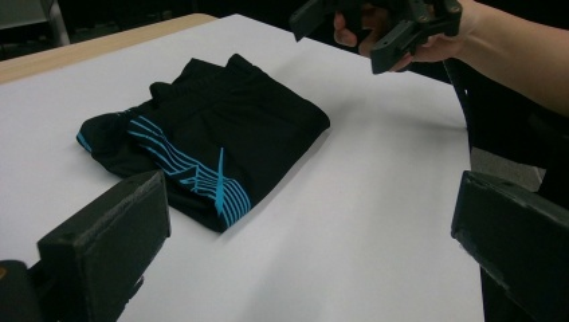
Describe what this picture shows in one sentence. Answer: A folded black piece of clothing with blue line patterns lies on a white tabletop, with dark gripper jaws at the lower edges and a hand holding a black device at the upper right.
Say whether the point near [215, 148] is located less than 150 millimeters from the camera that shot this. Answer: No
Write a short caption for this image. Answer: Folded dark clothing rests on a white table in front of a gripper.
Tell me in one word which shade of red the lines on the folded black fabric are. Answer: Blue
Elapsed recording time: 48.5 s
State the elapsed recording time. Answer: 48.5 s
